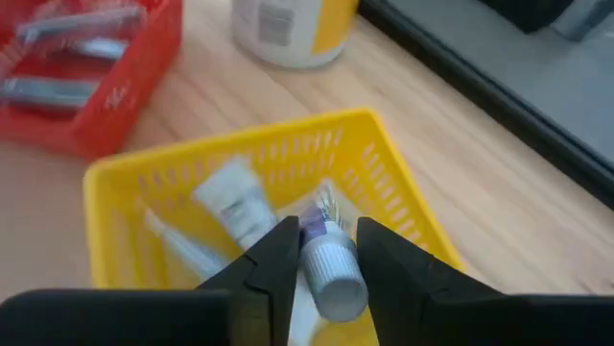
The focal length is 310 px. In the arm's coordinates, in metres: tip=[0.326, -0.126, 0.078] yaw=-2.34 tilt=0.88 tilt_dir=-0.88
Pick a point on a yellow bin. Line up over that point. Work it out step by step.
Yellow bin: pixel (333, 145)
Where the gripper would land: (334, 227)
Offset right in the picture ≈ 0.014 m
Offset up in the picture ≈ 0.072 m
Picture right, in the arm's axes = (cos(yaw), sin(yaw)) = (cos(-2.34), sin(-2.34)) = (-0.696, -0.718)
Picture up, in the arm's axes = (-sin(yaw), cos(yaw)) = (0.718, -0.696)
Move = offset right × picture right + offset up × picture up = 0.014 × (-0.696, -0.718) + 0.072 × (0.718, -0.696) = (0.042, -0.060) m
New position = tip + move = (0.326, -0.126) + (0.042, -0.060) = (0.368, -0.186) m
Length of the move = √(0.042² + (-0.060)²) = 0.073 m
Lined up to begin with (within 0.02 m)? 0.073 ≥ 0.02, so no
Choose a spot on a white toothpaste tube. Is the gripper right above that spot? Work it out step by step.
White toothpaste tube: pixel (231, 195)
Where the gripper would land: (334, 227)
Offset right in the picture ≈ -0.043 m
Offset up in the picture ≈ 0.034 m
Picture right, in the arm's axes = (cos(yaw), sin(yaw)) = (cos(-2.34), sin(-2.34)) = (-0.696, -0.718)
Picture up, in the arm's axes = (-sin(yaw), cos(yaw)) = (0.718, -0.696)
Move = offset right × picture right + offset up × picture up = -0.043 × (-0.696, -0.718) + 0.034 × (0.718, -0.696) = (0.054, 0.007) m
New position = tip + move = (0.326, -0.126) + (0.054, 0.007) = (0.380, -0.119) m
Length of the move = √(0.054² + 0.007²) = 0.054 m
Lined up (within 0.02 m)? 0.054 ≥ 0.02, so no
